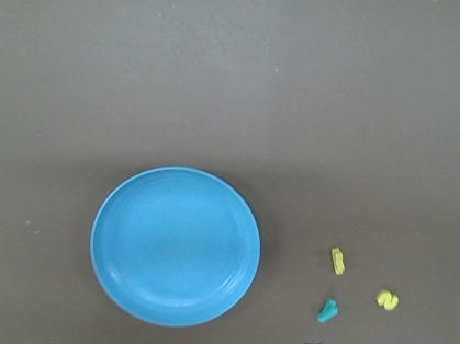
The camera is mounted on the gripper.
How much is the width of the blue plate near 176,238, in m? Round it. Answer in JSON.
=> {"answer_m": 0.20}
